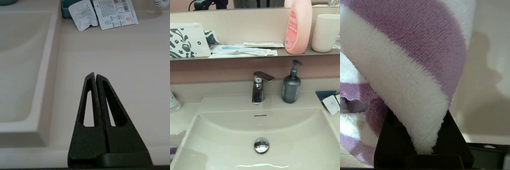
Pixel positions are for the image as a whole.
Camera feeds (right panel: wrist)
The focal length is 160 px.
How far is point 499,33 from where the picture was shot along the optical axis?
14.05 inches

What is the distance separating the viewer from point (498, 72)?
14.52 inches

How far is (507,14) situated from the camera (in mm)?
353

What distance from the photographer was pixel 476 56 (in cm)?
34.6

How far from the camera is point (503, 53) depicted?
0.368m

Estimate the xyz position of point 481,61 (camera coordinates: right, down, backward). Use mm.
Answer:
(110, -48, -352)

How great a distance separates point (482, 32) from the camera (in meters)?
0.342

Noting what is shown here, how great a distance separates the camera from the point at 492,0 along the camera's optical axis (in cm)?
33.5

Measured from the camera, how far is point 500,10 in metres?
0.346

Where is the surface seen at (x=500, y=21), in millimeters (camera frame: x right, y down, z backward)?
(146, -126, -352)

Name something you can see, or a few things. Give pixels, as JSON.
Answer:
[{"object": "towel", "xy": [398, 55]}]
